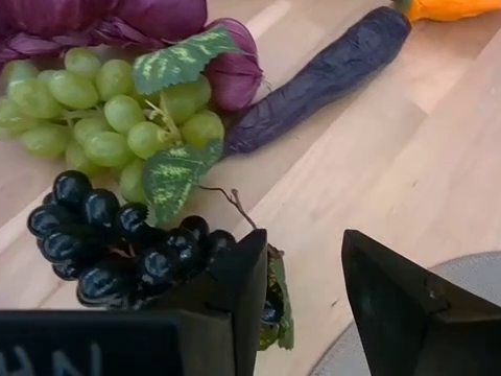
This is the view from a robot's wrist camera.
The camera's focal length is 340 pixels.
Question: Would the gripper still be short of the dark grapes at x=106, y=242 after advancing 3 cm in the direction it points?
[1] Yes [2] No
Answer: [1]

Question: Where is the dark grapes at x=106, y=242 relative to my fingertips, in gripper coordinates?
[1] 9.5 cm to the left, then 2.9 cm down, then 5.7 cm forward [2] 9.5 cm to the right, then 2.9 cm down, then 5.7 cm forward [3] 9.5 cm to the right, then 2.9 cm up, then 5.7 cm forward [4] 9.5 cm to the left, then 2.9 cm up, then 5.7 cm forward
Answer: [1]

